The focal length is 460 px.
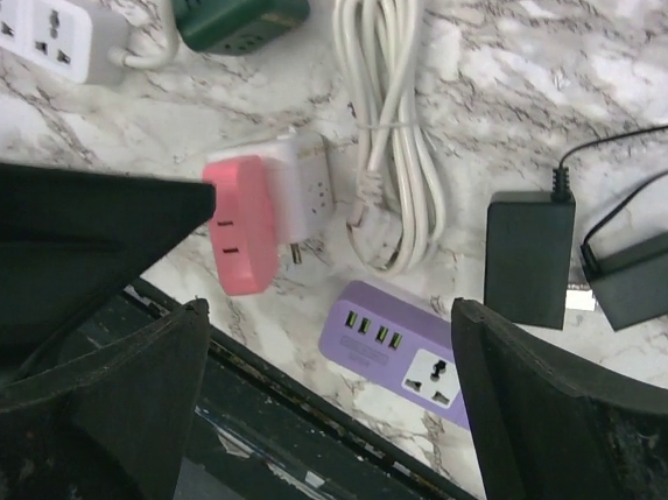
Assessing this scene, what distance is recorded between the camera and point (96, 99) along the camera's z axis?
1.147ft

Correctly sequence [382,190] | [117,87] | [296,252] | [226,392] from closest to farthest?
1. [382,190]
2. [296,252]
3. [117,87]
4. [226,392]

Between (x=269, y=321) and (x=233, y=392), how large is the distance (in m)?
0.09

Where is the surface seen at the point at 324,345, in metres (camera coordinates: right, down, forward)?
(-0.006, 0.064, 0.309)

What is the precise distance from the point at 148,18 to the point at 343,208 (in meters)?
0.18

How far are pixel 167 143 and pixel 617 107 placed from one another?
0.955 ft

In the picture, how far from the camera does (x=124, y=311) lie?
0.41 m

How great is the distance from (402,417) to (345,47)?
25.9cm

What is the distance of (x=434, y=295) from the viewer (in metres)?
0.30

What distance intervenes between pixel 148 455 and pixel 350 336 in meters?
0.20

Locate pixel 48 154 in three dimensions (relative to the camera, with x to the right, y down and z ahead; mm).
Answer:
(-237, -79, 385)

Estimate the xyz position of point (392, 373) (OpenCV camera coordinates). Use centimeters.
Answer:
(3.8, 8.1, 29.7)

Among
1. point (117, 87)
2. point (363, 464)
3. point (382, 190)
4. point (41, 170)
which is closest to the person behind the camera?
point (41, 170)

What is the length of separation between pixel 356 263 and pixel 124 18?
0.23m

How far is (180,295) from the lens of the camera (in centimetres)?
38.3

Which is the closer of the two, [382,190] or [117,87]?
[382,190]

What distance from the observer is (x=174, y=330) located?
12.2 centimetres

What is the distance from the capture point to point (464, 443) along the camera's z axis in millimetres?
331

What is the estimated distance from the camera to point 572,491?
69 mm

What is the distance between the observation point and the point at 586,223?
25.4cm

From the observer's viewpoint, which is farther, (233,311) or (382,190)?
(233,311)

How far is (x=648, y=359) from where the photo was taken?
265 millimetres

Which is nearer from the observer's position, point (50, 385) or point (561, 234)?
point (50, 385)
